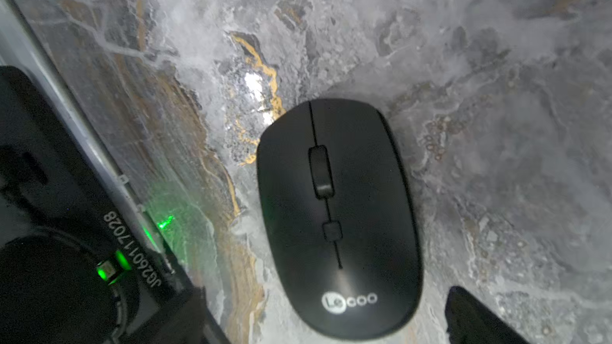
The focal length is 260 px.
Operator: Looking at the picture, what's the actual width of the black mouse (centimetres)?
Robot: 5.5 cm
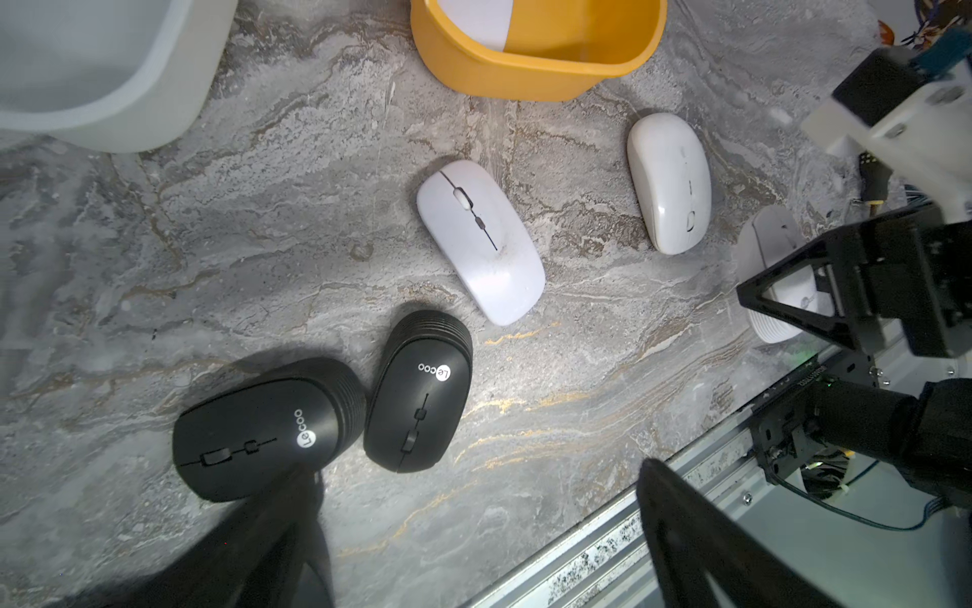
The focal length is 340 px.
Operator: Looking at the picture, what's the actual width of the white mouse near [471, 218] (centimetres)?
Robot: 5.4 cm
